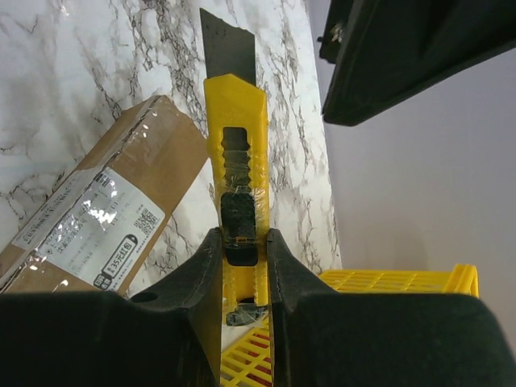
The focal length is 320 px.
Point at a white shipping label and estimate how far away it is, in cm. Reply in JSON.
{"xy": [101, 237], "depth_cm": 22.7}
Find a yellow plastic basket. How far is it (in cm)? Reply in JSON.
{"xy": [246, 360], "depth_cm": 37.5}
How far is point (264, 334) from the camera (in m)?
0.42
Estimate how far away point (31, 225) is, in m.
0.24
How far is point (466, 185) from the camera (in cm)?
48.4
